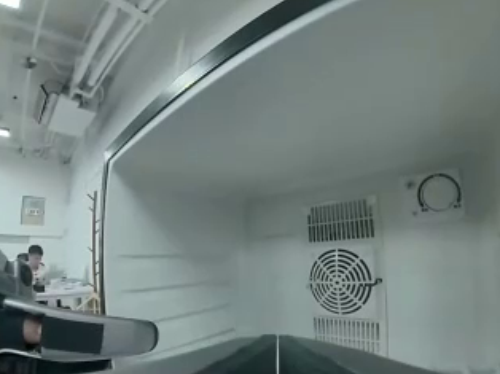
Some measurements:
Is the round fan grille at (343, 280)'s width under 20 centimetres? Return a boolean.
True
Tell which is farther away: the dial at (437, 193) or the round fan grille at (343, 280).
The round fan grille is further.
